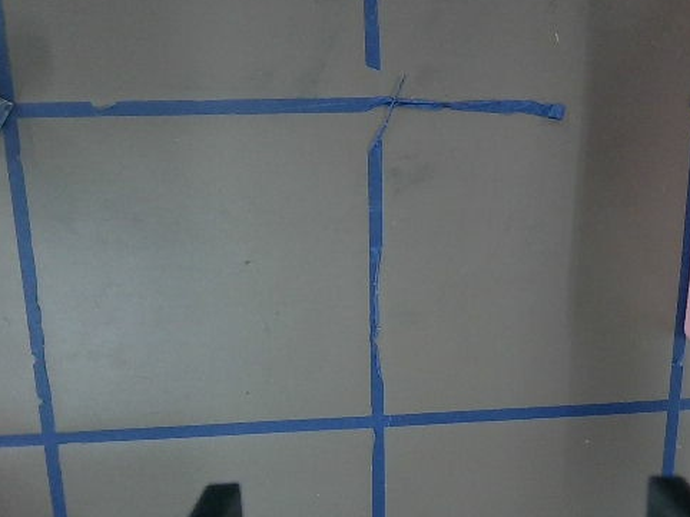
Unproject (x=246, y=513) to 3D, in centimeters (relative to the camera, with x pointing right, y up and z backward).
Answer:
(-7.6, -19.8, -52.3)

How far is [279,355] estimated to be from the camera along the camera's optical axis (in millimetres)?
495

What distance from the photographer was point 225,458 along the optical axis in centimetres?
51.2

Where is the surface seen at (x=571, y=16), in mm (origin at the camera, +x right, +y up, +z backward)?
(155, 166, -445)

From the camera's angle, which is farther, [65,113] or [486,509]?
[486,509]

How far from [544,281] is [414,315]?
0.329 feet

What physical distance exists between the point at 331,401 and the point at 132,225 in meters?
0.192

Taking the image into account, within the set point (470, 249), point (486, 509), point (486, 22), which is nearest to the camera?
point (486, 22)

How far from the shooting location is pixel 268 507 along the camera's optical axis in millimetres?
522

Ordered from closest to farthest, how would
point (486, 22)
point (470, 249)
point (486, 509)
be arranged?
point (486, 22) → point (470, 249) → point (486, 509)

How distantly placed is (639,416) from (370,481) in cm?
21.9

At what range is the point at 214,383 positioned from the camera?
19.62 inches

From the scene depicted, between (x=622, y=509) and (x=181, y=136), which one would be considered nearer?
(x=181, y=136)

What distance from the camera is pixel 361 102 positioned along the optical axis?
45.5cm

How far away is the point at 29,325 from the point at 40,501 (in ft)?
0.458

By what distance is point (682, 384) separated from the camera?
50.7 cm

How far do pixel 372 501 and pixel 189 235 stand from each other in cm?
25.0

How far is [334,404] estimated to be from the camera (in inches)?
19.85

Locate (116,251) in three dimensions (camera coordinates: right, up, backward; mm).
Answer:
(-159, 5, -475)

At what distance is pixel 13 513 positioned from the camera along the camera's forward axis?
51.8 cm

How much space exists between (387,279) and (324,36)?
0.174 metres

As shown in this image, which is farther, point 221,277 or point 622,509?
point 622,509

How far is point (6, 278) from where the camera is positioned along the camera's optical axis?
1.568 ft
